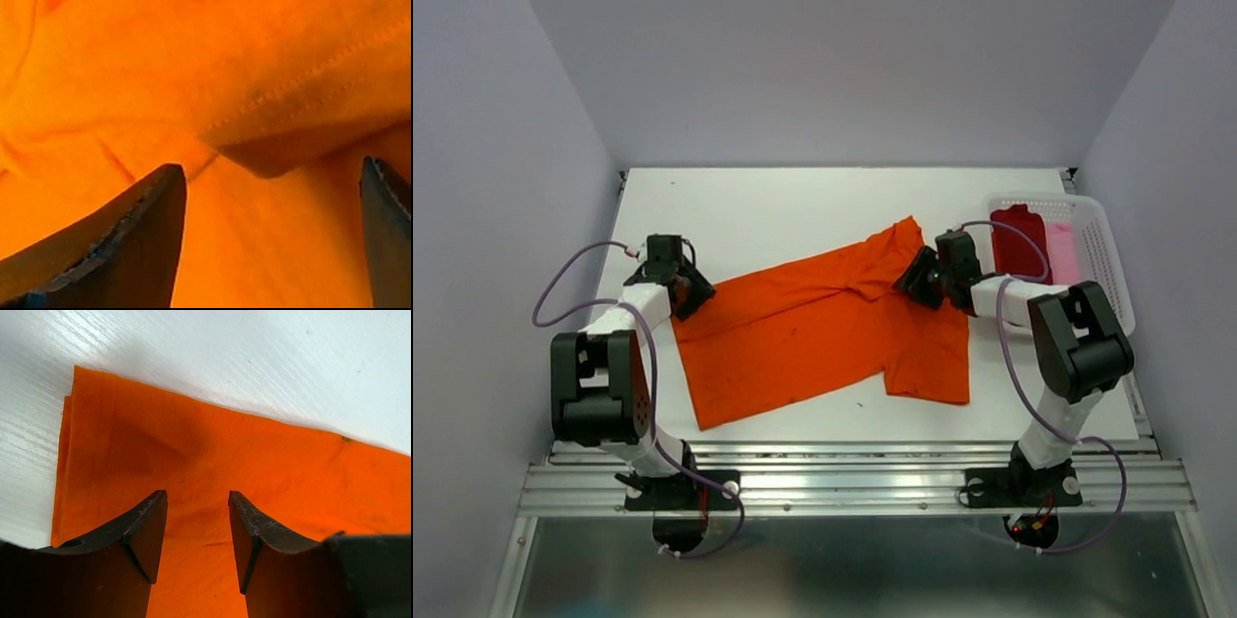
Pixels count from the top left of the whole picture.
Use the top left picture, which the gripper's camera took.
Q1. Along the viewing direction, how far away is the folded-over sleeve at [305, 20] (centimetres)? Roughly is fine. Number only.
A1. 13

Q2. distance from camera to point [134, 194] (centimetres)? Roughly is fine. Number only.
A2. 12

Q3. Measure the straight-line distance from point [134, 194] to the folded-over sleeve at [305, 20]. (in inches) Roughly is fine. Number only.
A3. 2

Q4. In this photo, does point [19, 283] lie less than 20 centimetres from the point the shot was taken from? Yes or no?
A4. yes

